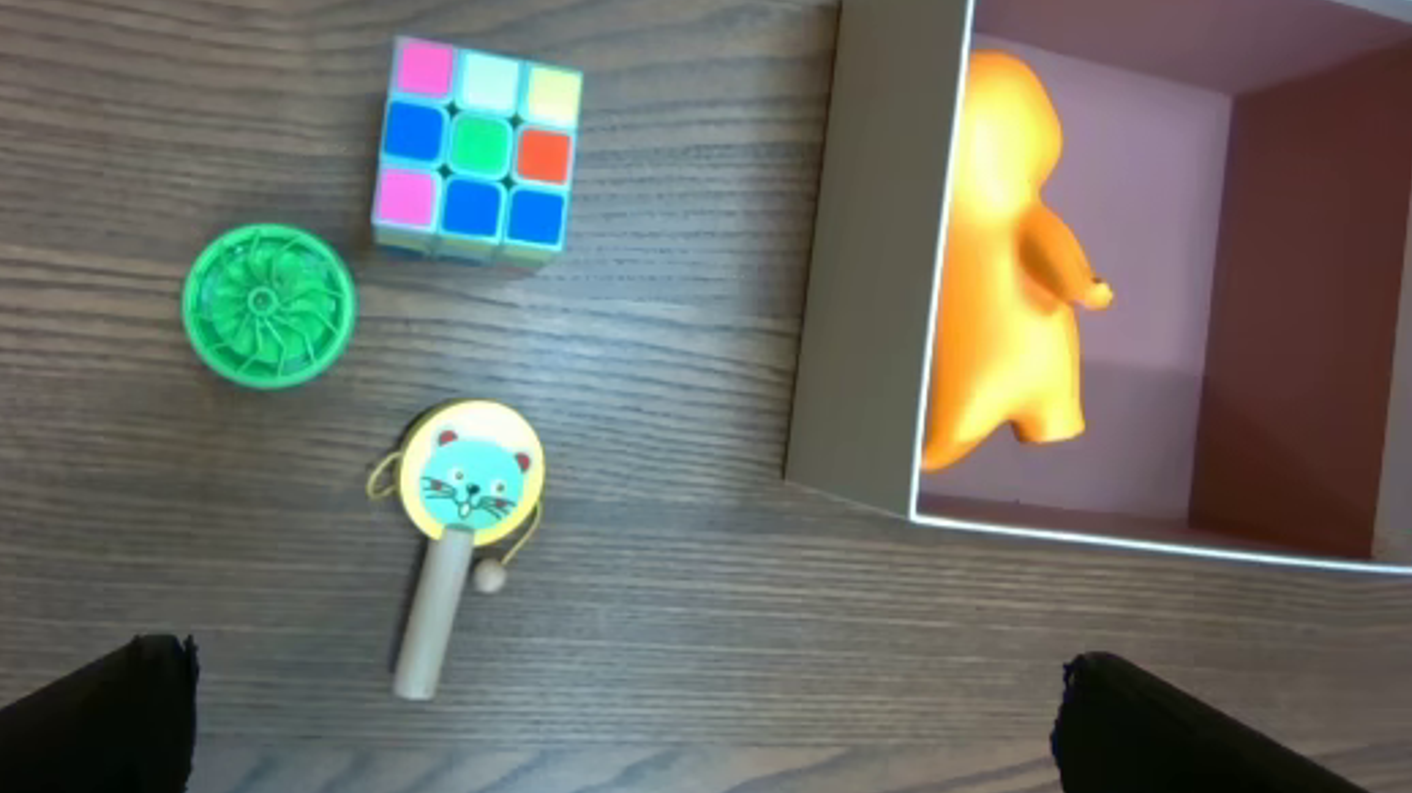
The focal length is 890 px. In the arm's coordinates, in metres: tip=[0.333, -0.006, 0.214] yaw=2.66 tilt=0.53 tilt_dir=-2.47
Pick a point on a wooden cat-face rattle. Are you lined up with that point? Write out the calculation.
Wooden cat-face rattle: pixel (472, 472)
Going straight down, the gripper lands at: (484, 481)
Error right in the image ~ -0.004 m
Error up in the image ~ 0.003 m
Image right, in the arm's axes = (cos(yaw), sin(yaw)) = (cos(2.66), sin(2.66)) = (-0.886, 0.463)
Image up, in the arm's axes = (-sin(yaw), cos(yaw)) = (-0.463, -0.886)
Move = error right * image right + error up * image up = -0.004 * (-0.886, 0.463) + 0.003 * (-0.463, -0.886) = (0.002, -0.005) m
New position = tip + move = (0.333, -0.006) + (0.002, -0.005) = (0.335, -0.011) m
Distance to move = sqrt(0.002**2 + (-0.005)**2) = 0.005 m
Lined up (within 0.02 m)? 0.005 < 0.02, so yes
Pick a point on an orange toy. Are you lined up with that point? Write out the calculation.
Orange toy: pixel (1004, 355)
Going straight down, the gripper lands at: (484, 481)
Error right in the image ~ 0.166 m
Error up in the image ~ 0.044 m
Image right, in the arm's axes = (cos(yaw), sin(yaw)) = (cos(2.66), sin(2.66)) = (-0.886, 0.463)
Image up, in the arm's axes = (-sin(yaw), cos(yaw)) = (-0.463, -0.886)
Move = error right * image right + error up * image up = 0.166 * (-0.886, 0.463) + 0.044 * (-0.463, -0.886) = (-0.167, 0.038) m
New position = tip + move = (0.333, -0.006) + (-0.167, 0.038) = (0.166, 0.032) m
Distance to move = sqrt((-0.167)**2 + 0.038**2) = 0.171 m
Lined up (within 0.02 m)? 0.171 >= 0.02, so no
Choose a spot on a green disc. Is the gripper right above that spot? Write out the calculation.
Green disc: pixel (265, 282)
Going straight down, the gripper lands at: (484, 481)
Error right in the image ~ -0.069 m
Error up in the image ~ 0.063 m
Image right, in the arm's axes = (cos(yaw), sin(yaw)) = (cos(2.66), sin(2.66)) = (-0.886, 0.463)
Image up, in the arm's axes = (-sin(yaw), cos(yaw)) = (-0.463, -0.886)
Move = error right * image right + error up * image up = -0.069 * (-0.886, 0.463) + 0.063 * (-0.463, -0.886) = (0.032, -0.088) m
New position = tip + move = (0.333, -0.006) + (0.032, -0.088) = (0.365, -0.094) m
Distance to move = sqrt(0.032**2 + (-0.088)**2) = 0.094 m
Lined up (within 0.02 m)? 0.094 >= 0.02, so no
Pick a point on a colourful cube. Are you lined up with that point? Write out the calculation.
Colourful cube: pixel (478, 145)
Going straight down, the gripper lands at: (484, 481)
Error right in the image ~ -0.007 m
Error up in the image ~ 0.101 m
Image right, in the arm's axes = (cos(yaw), sin(yaw)) = (cos(2.66), sin(2.66)) = (-0.886, 0.463)
Image up, in the arm's axes = (-sin(yaw), cos(yaw)) = (-0.463, -0.886)
Move = error right * image right + error up * image up = -0.007 * (-0.886, 0.463) + 0.101 * (-0.463, -0.886) = (-0.041, -0.093) m
New position = tip + move = (0.333, -0.006) + (-0.041, -0.093) = (0.292, -0.099) m
Distance to move = sqrt((-0.041)**2 + (-0.093)**2) = 0.102 m
Lined up (within 0.02 m)? 0.102 >= 0.02, so no
